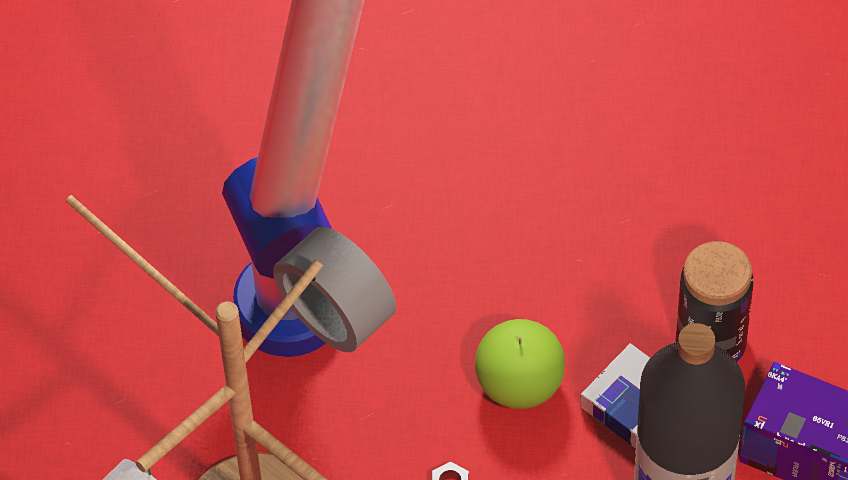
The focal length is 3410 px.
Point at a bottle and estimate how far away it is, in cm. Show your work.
Pixel: (689, 411)
Opposite edges: (639, 399), (742, 406)
Apparent span = sqrt((742 - 639)^2 + (406 - 399)^2) = 103 px
Physical span: about 8.7 cm
Distance from the camera = focal length * physical span / apparent span = 3410 * 8.7 / 103 = 288.0 cm
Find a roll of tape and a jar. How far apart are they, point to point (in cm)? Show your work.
Roll of tape: at (336, 289), depth: about 283.1 cm
Jar: at (717, 294), depth: about 301.6 cm
Gap in the image plane: about 33.3 cm
Depth gap = 301.6 - 283.1 = 18.5 cm
Distance = sqrt(gap in the image plane^2 + depth gap^2) = sqrt(33.3^2 + 18.5^2) = 38.1 cm
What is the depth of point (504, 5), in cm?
334.9
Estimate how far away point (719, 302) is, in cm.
302.1
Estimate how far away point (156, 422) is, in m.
3.114
